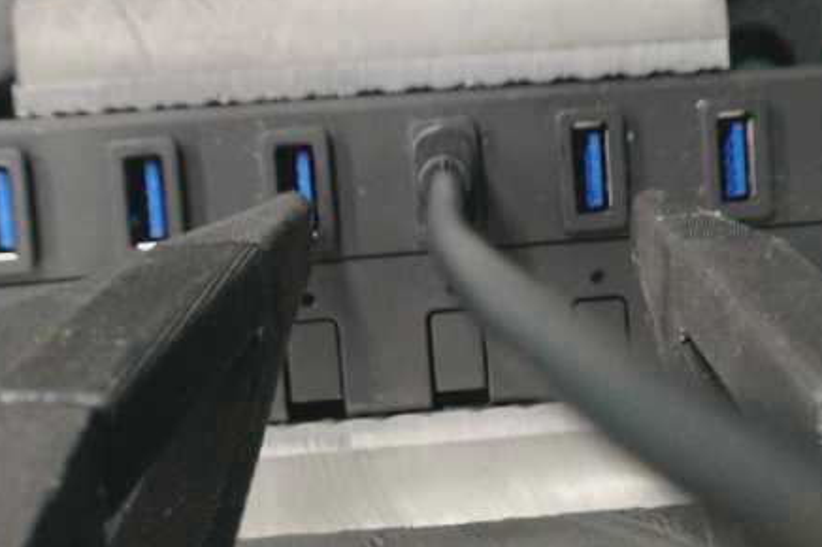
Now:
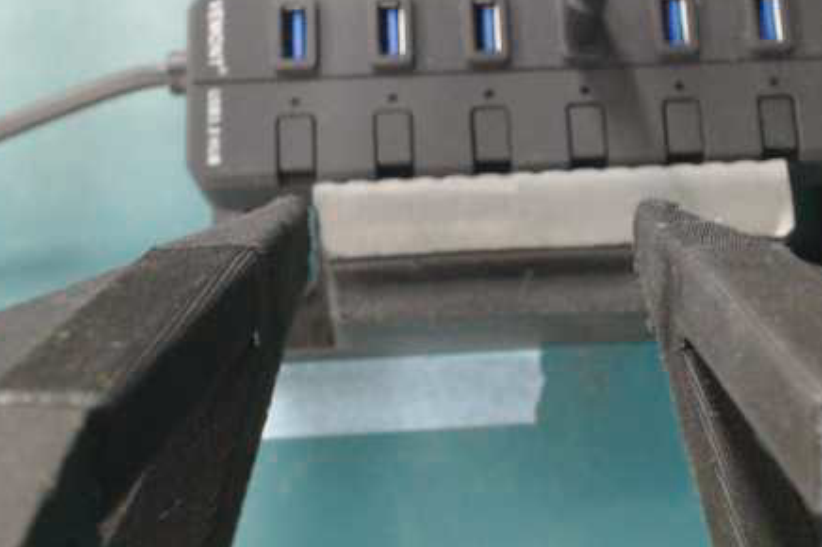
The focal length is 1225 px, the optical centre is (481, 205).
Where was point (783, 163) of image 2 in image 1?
hidden
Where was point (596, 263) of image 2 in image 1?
[471, 530]
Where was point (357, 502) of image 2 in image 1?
out of view
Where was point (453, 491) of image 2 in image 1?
out of view
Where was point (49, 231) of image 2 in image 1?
out of view
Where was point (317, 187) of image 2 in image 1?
hidden
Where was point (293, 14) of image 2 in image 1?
out of view
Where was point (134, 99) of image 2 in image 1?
out of view
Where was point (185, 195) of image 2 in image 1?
out of view
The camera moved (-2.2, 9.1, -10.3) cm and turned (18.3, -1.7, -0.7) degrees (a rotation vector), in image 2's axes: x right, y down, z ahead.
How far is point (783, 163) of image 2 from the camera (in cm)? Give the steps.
Same point in image 1: hidden, so can't triangulate
Depth by eye ≈ 26.1 cm
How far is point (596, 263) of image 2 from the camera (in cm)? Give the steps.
Same point in image 1: (471, 530)
Lens distortion: small
Without the rotation = (471, 530) rotated by (-18.3, 1.7, 0.7) degrees = (502, 1006)
Disparity in y = 1006 - 263 = 743 px
Pixels from centre = 1006 - 205 = 801 px
Depth = (focal length · move down - pixels from centre · move ahead) / disparity = (1225 · 9.1 - 801 · (-10.3)) / 743 = (11147.5 - (-8250.3)) / 743 = 19397.8 / 743 = 26.1 cm
